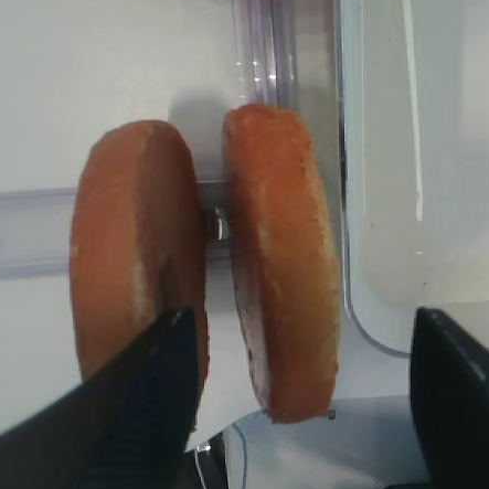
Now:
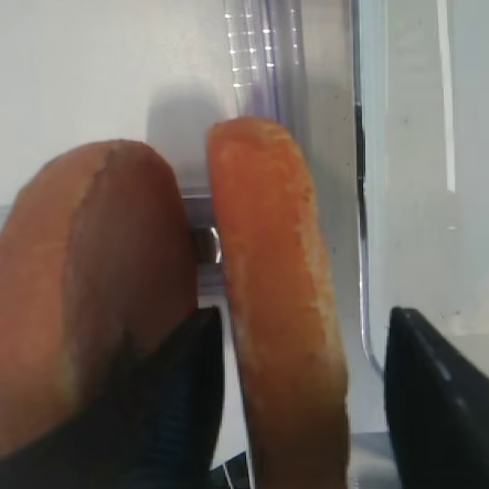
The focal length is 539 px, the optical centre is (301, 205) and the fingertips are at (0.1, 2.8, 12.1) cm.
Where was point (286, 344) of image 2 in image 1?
[295, 242]
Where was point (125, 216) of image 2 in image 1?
[166, 174]
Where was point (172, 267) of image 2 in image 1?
[191, 229]
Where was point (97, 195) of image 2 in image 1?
[150, 152]
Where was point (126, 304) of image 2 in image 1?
[167, 236]
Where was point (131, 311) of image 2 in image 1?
[170, 246]
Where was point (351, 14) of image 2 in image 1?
[335, 31]
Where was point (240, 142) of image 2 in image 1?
[256, 113]
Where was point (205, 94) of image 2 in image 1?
[217, 98]
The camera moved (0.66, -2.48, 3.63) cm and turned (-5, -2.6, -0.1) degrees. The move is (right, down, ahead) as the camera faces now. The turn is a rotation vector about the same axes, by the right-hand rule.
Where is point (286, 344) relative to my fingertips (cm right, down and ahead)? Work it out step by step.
In image 1: (295, 242)
Lens distortion: small
Without the rotation = (295, 242) rotated by (5, 2.6, 0.1) degrees = (319, 195)
Parallax in y = 195 - 344 = -149 px
Pixels from centre = 195 - 205 = -10 px
Depth = (focal length · move down - pixels from centre · move ahead) / parallax = (539 · (-2.48) - (-10) · 3.63) / (-149) = (-1336.72 - (-36.3)) / (-149) = -1300.42 / (-149) = 8.7 cm
Right of the camera = (x - centre x) · depth / focal length = (286 - 301) · 8.7 / 539 = -0.2 cm
Down from the camera = (y - centre y) · depth / focal length = (344 - 205) · 8.7 / 539 = 2.2 cm
From the fingertips = (right, down, depth) - fingertips = (-0.2, 2.2, 8.7) - (0.1, 2.8, 12.1) = (-0.3, -0.6, -3.4) cm
Is that point where the fingertips would close? maybe
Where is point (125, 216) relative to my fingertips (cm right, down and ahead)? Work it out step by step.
In image 1: (166, 174)
Lens distortion: small
Without the rotation = (166, 174) rotated by (5, 2.6, 0.1) degrees = (191, 127)
Parallax in y = 127 - 216 = -89 px
Pixels from centre = 127 - 205 = -78 px
Depth = (focal length · move down - pixels from centre · move ahead) / parallax = (539 · (-2.48) - (-78) · 3.63) / (-89) = (-1336.72 - (-283.14)) / (-89) = -1053.58 / (-89) = 11.8 cm
Right of the camera = (x - centre x) · depth / focal length = (125 - 301) · 11.8 / 539 = -3.9 cm
Down from the camera = (y - centre y) · depth / focal length = (216 - 205) · 11.8 / 539 = 0.2 cm
From the fingertips = (right, down, depth) - fingertips = (-3.9, 0.2, 11.8) - (0.1, 2.8, 12.1) = (-4.0, -2.6, -0.3) cm
Is that point where the fingertips would close? no
